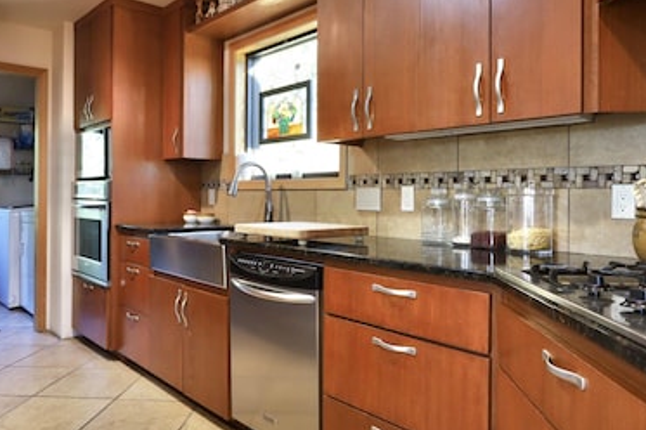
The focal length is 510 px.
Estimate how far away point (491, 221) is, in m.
1.929
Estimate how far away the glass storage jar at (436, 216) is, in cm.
212.1
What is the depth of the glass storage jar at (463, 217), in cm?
200.8
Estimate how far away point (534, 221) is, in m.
1.843
